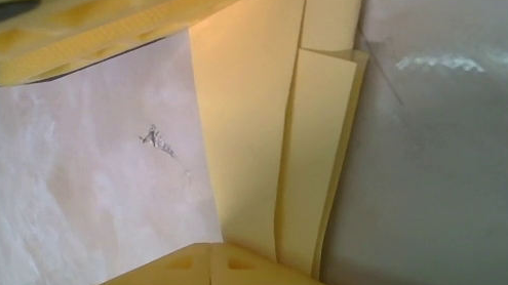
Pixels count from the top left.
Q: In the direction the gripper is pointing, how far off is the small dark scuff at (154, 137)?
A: About 0.031 metres.
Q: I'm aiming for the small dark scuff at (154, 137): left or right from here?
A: Left.
